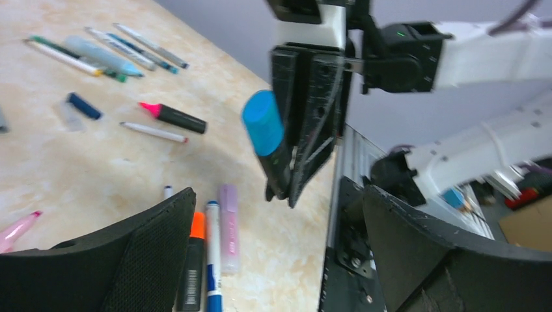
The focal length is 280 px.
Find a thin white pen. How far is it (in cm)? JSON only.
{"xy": [137, 127], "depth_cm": 37.0}
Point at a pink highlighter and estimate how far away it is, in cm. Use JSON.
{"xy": [228, 191], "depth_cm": 37.7}
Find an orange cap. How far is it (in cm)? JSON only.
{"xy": [198, 231], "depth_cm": 31.9}
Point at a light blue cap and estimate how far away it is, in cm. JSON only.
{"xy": [261, 119], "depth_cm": 15.4}
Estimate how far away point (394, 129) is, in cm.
72.8
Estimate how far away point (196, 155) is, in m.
0.406
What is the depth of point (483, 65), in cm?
28.5
